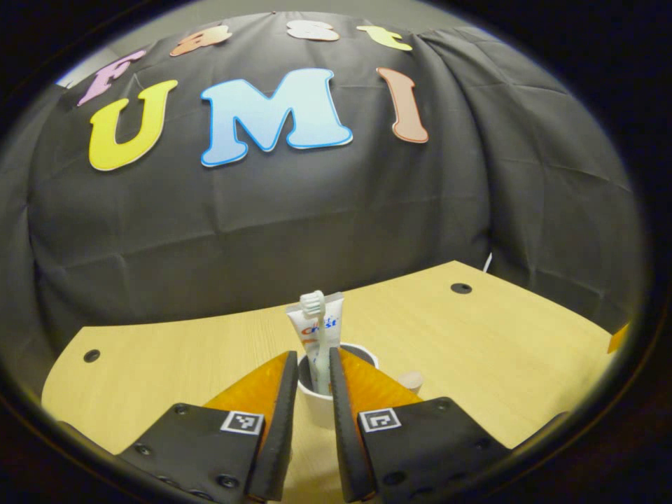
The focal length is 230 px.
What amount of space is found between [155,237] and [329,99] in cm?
61.6

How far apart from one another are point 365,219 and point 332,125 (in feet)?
0.969

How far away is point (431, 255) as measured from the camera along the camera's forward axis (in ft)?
2.093

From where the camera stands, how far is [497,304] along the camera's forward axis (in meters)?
0.367

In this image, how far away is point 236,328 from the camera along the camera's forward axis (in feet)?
1.358

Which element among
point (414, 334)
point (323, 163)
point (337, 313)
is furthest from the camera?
point (323, 163)

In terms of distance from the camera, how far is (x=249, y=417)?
0.058 m

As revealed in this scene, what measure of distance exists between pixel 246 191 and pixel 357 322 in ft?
1.383

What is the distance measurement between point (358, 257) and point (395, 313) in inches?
7.76

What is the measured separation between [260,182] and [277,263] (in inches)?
8.93

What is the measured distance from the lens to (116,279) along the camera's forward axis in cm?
37.9

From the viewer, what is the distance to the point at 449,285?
1.612 feet

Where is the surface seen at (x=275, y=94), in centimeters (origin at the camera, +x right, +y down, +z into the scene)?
(-14.3, -48.8, 44.5)

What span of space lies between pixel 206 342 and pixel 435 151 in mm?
843

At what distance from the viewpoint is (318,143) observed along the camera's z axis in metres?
0.499

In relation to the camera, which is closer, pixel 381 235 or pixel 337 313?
pixel 337 313

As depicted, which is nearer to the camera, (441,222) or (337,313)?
(337,313)

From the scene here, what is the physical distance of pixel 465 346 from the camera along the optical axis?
0.310 m

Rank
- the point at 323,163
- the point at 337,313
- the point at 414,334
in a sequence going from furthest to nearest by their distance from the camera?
1. the point at 323,163
2. the point at 414,334
3. the point at 337,313

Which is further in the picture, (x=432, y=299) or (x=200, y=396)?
(x=432, y=299)

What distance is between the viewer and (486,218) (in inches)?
27.22

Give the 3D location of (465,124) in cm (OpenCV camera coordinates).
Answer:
(51.7, -55.1, 62.0)

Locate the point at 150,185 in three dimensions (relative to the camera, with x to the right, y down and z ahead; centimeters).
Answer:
(-45.6, -19.8, 39.3)
